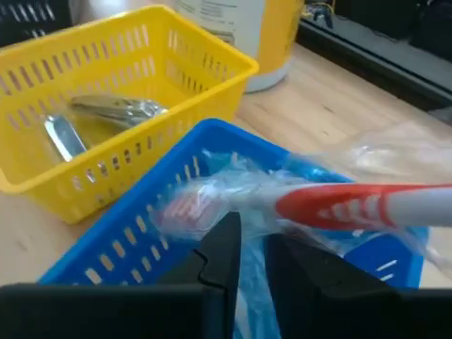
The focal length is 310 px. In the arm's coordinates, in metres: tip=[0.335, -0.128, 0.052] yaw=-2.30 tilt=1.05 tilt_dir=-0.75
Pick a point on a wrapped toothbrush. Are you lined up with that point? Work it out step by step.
Wrapped toothbrush: pixel (372, 203)
Where the gripper would land if lowered vertically: (257, 223)
Gap right in the image ≈ 0.021 m
Gap up in the image ≈ -0.017 m (measured parallel to the ground, though from here the point appears above the landing spot)
Image right, in the arm's axes = (cos(yaw), sin(yaw)) = (cos(-2.30), sin(-2.30)) = (-0.666, -0.746)
Image up, in the arm's axes = (-sin(yaw), cos(yaw)) = (0.746, -0.666)
Move = gap right × image right + gap up × image up = 0.021 × (-0.666, -0.746) + (-0.017) × (0.746, -0.666) = (-0.027, -0.004) m
New position = tip + move = (0.335, -0.128) + (-0.027, -0.004) = (0.308, -0.132) m
Distance to move = √((-0.027)² + (-0.004)²) = 0.027 m
Lined up (within 0.02 m)? 0.027 ≥ 0.02, so no
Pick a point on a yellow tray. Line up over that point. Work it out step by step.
Yellow tray: pixel (14, 89)
Where the gripper would land if lowered vertically: (257, 223)
Gap right in the image ≈ -0.148 m
Gap up in the image ≈ 0.110 m
Image right, in the arm's axes = (cos(yaw), sin(yaw)) = (cos(-2.30), sin(-2.30)) = (-0.666, -0.746)
Image up, in the arm's axes = (-sin(yaw), cos(yaw)) = (0.746, -0.666)
Move = gap right × image right + gap up × image up = -0.148 × (-0.666, -0.746) + 0.110 × (0.746, -0.666) = (0.181, 0.037) m
New position = tip + move = (0.335, -0.128) + (0.181, 0.037) = (0.516, -0.091) m
Distance to move = √(0.181² + 0.037²) = 0.185 m
Lined up before moving (within 0.02 m)? 0.185 ≥ 0.02, so no
